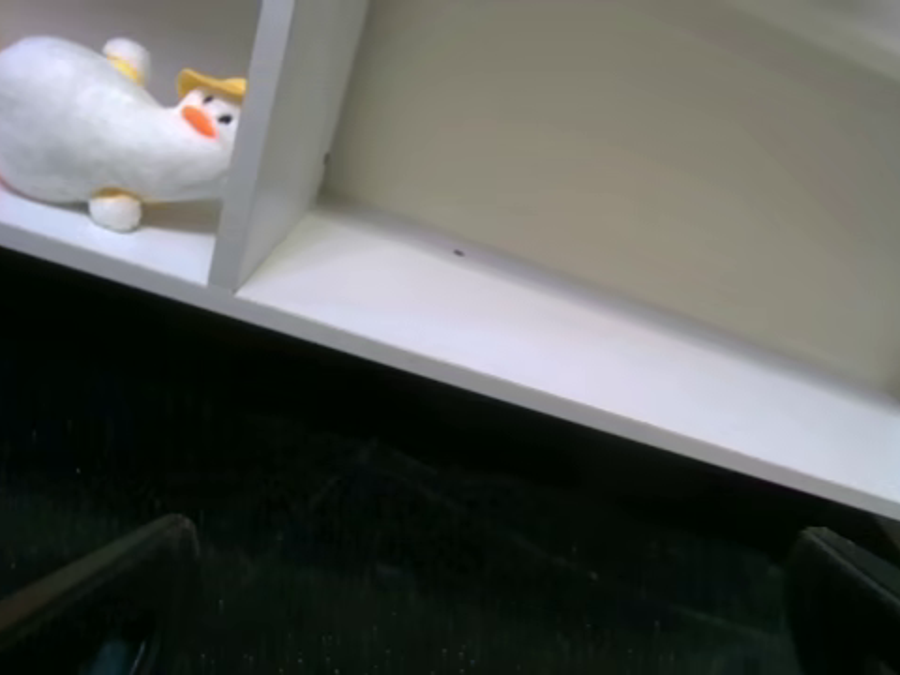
The fingertips would draw even with the orange beak at (x=199, y=120) after a forward move of 24.6 cm.
The gripper is lined up with the orange beak at (x=199, y=120) once it moves 15.2 cm left and 2.7 cm up.
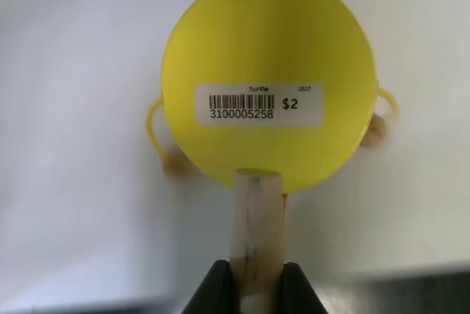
The fingertips would draw even with the yellow round toy at (x=267, y=84) after a forward move of 0.9 cm.
The gripper is lined up with the white label at (x=259, y=103) once it moves 0.1 cm right and 4.9 cm up.
